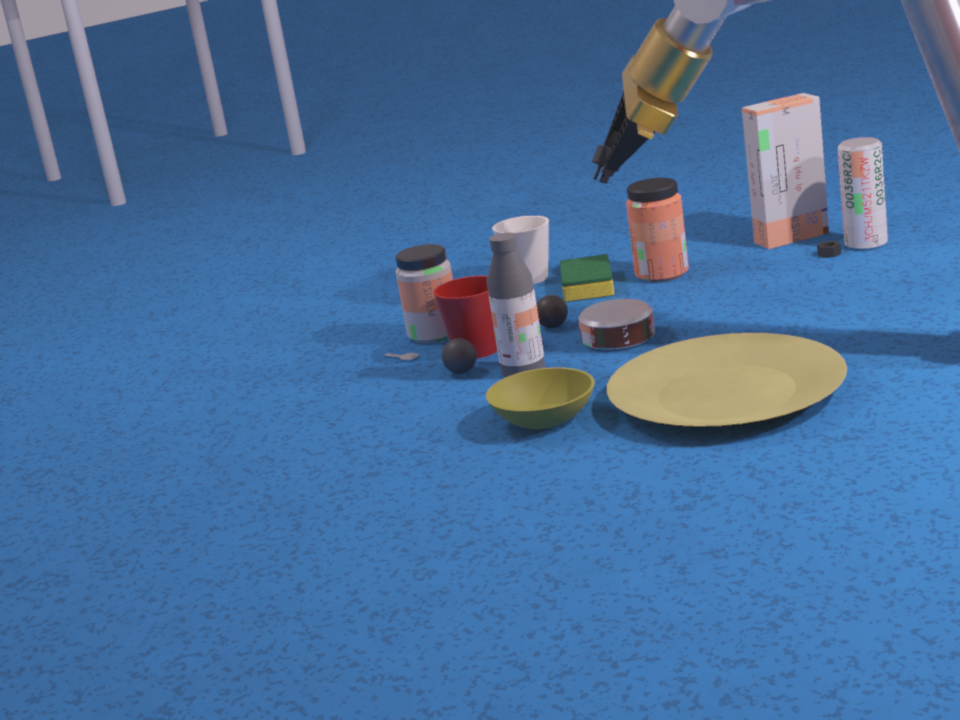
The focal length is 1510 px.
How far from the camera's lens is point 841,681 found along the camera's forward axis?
3.412 ft

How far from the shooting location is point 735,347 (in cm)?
161.5

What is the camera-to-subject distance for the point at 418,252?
1.803 meters

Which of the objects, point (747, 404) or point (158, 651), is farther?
point (747, 404)

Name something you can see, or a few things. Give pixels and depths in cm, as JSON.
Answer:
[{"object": "plate", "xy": [726, 379], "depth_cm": 156.1}, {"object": "jar", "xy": [420, 288], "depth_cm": 178.8}]

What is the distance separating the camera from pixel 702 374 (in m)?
1.584

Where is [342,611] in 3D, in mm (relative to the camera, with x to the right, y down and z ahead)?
(-113, 207, 1238)

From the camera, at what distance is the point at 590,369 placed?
1657mm

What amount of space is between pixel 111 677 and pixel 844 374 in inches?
29.58

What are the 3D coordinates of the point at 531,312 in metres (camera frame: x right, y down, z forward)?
(0.056, -0.052, 1.645)

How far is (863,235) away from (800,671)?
36.92 inches

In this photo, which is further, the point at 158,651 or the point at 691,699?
the point at 158,651

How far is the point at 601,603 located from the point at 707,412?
0.358 meters

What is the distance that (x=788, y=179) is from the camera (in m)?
1.935

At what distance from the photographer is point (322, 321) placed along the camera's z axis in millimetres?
1959

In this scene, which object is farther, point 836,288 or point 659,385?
point 836,288

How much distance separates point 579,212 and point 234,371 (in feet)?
2.176

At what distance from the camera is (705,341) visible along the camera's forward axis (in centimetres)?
163.1
